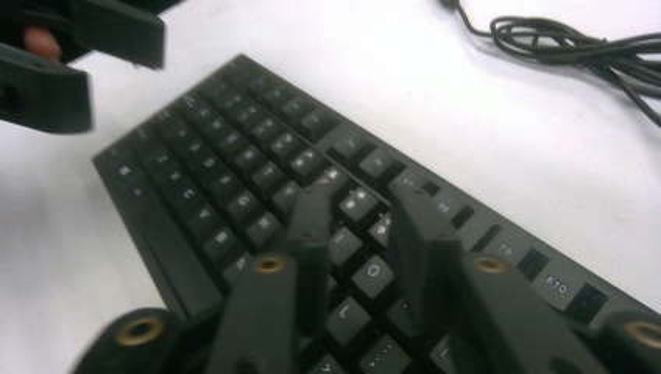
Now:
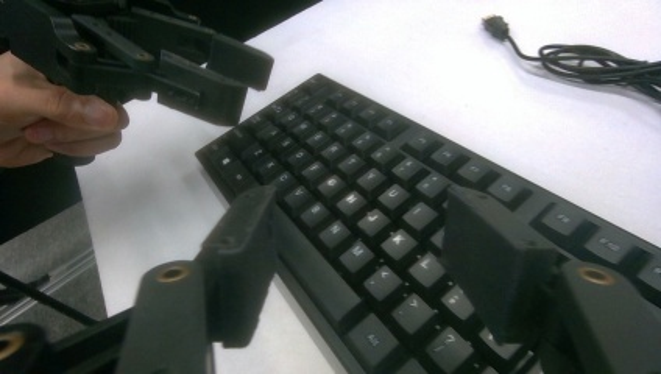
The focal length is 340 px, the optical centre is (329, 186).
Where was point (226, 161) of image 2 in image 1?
[125, 170]
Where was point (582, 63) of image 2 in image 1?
[536, 40]
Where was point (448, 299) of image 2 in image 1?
[367, 364]
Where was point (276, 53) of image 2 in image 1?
[201, 26]
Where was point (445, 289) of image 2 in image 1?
[365, 346]
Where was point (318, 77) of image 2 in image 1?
[240, 58]
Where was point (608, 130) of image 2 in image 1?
[563, 122]
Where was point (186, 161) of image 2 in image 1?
[83, 168]
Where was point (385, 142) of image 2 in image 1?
[309, 145]
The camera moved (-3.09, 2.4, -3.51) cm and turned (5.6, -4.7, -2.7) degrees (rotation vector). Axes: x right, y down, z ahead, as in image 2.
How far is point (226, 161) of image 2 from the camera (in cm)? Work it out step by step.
Same point in image 1: (125, 170)
Lens distortion: small
Corrected for the turn = (125, 170) rotated by (-5.6, 4.7, 2.7) degrees = (162, 195)
Parallax in x = 162 - 226 = -64 px
Pixels from centre = 162 - 329 = -167 px
Depth = (focal length * move right - pixels from centre * move ahead) / parallax = (340 * (-3.09) - (-167) * (-3.51)) / (-64) = (-1050.6 - 586.17) / (-64) = -1636.77 / (-64) = 25.6 cm
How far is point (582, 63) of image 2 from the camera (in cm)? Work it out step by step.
Same point in image 1: (536, 40)
Lens distortion: small
Corrected for the turn = (536, 40) rotated by (-5.6, 4.7, 2.7) degrees = (574, 82)
Parallax in y = 82 - 63 = 19 px
Pixels from centre = 82 - 186 = -104 px
Depth = (focal length * move down - pixels from centre * move ahead) / parallax = (340 * 2.4 - (-104) * (-3.51)) / 19 = (816 - 365.04) / 19 = 450.96 / 19 = 23.7 cm
